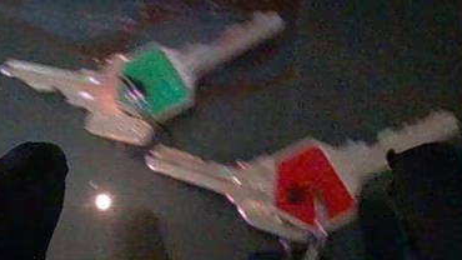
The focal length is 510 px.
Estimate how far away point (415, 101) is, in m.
0.133
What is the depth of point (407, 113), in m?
0.132
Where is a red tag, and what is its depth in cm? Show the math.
Position in the image: (309, 176)
Edge pixels: (275, 204), (336, 173)
Span in pixels = √((336 - 275)² + (204 - 173)²) = 68 px
True span ≈ 1.7 cm
Depth = focal length × true span / span in pixels = 510 × 1.7 / 68 = 12.8 cm
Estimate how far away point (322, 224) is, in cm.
12.3
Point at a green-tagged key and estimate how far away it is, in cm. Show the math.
Position in the image: (161, 75)
Edge pixels: (118, 101), (282, 19)
Span in pixels = √((282 - 118)² + (101 - 19)²) = 183 px
True span ≈ 5.2 cm
Depth = focal length × true span / span in pixels = 510 × 5.2 / 183 = 14.5 cm
